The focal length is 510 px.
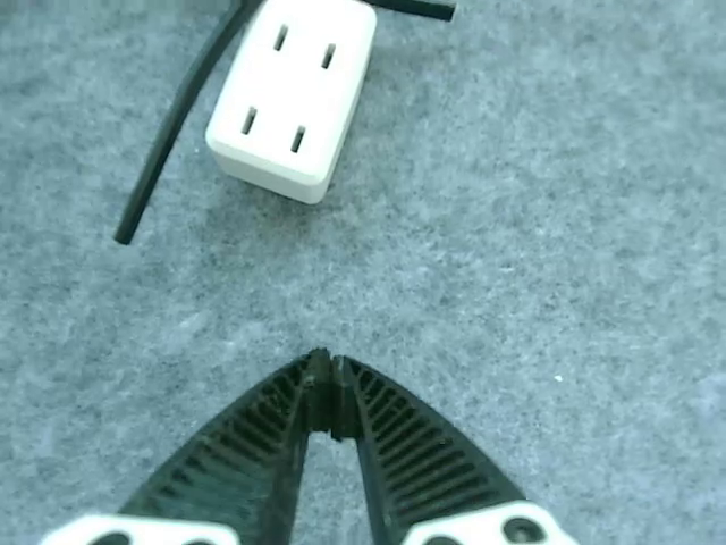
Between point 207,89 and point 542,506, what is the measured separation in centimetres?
14.9

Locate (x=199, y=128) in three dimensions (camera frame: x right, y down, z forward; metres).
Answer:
(-0.050, -0.041, 0.145)

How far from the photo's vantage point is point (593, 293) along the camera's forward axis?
0.468 ft

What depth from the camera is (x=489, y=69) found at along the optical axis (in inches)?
5.76

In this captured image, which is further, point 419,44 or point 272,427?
point 419,44

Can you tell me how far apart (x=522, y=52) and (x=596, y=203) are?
4.8cm

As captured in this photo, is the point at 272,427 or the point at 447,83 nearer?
the point at 272,427

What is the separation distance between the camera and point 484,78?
146 mm

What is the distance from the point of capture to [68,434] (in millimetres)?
141

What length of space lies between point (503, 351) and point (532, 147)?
2.29 inches

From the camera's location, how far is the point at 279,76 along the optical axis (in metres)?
0.124

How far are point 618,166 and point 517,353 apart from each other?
60 mm

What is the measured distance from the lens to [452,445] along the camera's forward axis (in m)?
0.095

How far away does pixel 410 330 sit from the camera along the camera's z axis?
5.60 inches

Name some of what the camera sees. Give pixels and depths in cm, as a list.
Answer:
- white double outlet socket (293, 95): 12.4 cm

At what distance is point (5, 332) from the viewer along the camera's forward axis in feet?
0.465

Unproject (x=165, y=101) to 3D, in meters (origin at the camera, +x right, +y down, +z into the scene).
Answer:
(-0.060, -0.049, 0.146)
